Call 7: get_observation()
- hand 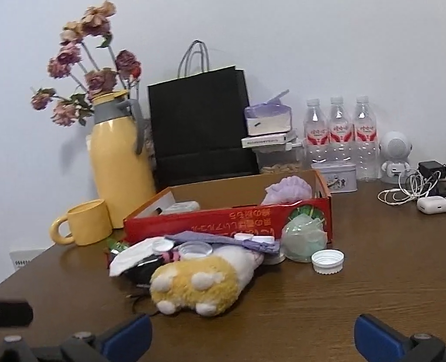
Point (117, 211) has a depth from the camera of 70.0 cm.
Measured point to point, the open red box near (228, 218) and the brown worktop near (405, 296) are 26.5 cm apart.
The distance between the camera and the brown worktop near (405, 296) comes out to 28.4 cm.
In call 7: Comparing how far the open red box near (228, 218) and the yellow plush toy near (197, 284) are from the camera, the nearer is the yellow plush toy.
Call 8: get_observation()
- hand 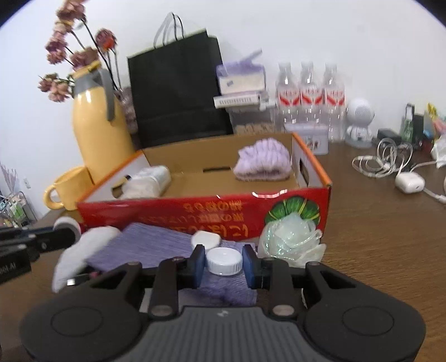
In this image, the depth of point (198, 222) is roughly 21.7 cm.
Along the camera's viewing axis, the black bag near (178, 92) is 45.2 cm out.
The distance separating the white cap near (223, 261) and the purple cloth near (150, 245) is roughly 9.4 cm.
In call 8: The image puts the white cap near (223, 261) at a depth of 12.5 cm.
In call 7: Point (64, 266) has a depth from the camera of 54.6 cm.
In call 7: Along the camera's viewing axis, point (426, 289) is 28.6 cm out.
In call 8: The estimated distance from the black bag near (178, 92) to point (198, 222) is 38.3 cm.
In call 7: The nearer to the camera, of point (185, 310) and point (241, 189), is point (185, 310).
